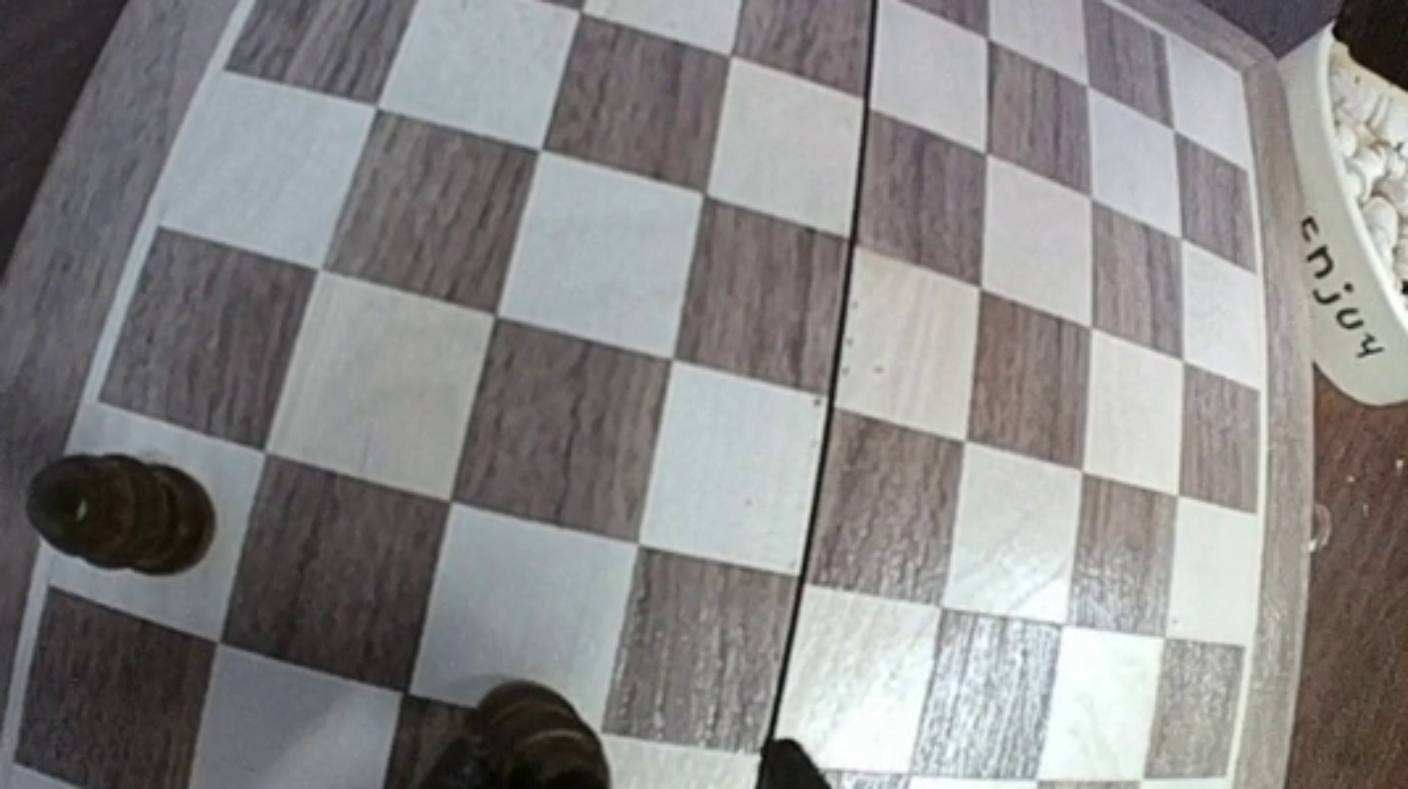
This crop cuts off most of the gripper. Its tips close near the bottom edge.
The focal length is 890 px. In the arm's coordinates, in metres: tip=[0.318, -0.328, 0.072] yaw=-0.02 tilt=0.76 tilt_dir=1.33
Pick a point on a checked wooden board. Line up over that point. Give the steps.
Checked wooden board: pixel (685, 266)
Where the gripper would land: (630, 777)
Offset right in the image ≈ 0.015 m
Offset up in the image ≈ 0.077 m
Image right, in the arm's axes = (cos(yaw), sin(yaw)) = (cos(-0.02), sin(-0.02)) = (1.000, -0.020)
Image up, in the arm's axes = (-sin(yaw), cos(yaw)) = (0.020, 1.000)
Move = offset right * image right + offset up * image up = 0.015 * (1.000, -0.020) + 0.077 * (0.020, 1.000) = (0.017, 0.077) m
Goal = tip + move = (0.318, -0.328) + (0.017, 0.077) = (0.335, -0.251) m
Length of the move = sqrt(0.017^2 + 0.077^2) = 0.079 m
Lined up to begin with (within 0.02 m)? 0.079 >= 0.02, so no
